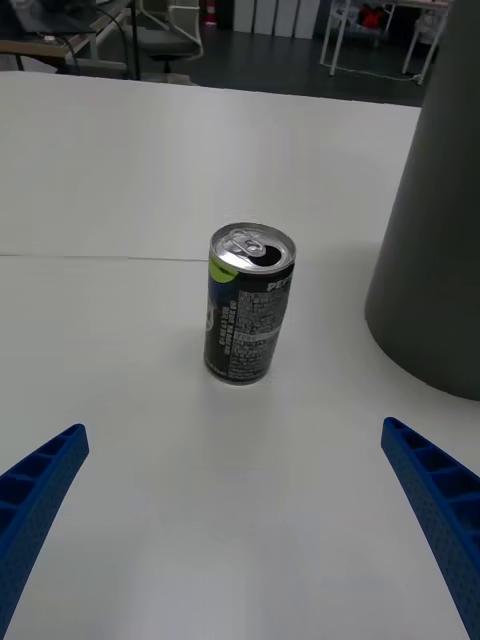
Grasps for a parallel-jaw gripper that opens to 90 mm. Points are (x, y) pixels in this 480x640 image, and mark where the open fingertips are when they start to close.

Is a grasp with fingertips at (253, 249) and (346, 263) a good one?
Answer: No

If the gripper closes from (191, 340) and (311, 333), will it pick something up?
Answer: No

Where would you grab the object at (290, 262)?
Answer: [[191, 277], [304, 293]]

